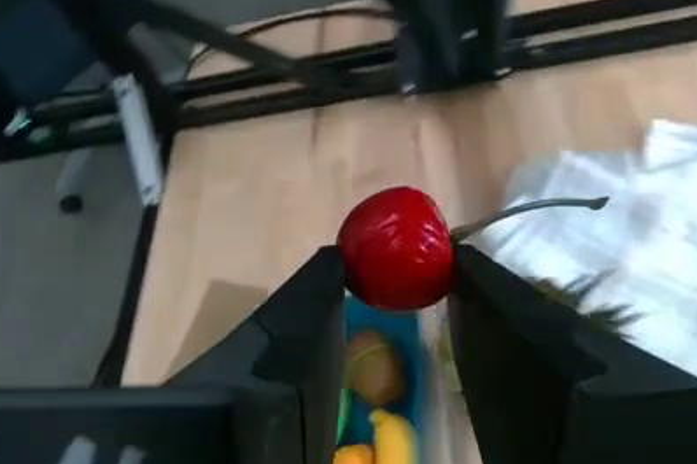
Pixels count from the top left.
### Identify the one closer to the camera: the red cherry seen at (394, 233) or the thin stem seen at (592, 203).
The red cherry.

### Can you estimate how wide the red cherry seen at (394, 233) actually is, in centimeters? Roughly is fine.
2 centimeters.

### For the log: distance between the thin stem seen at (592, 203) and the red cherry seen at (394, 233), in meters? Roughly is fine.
0.46 meters.

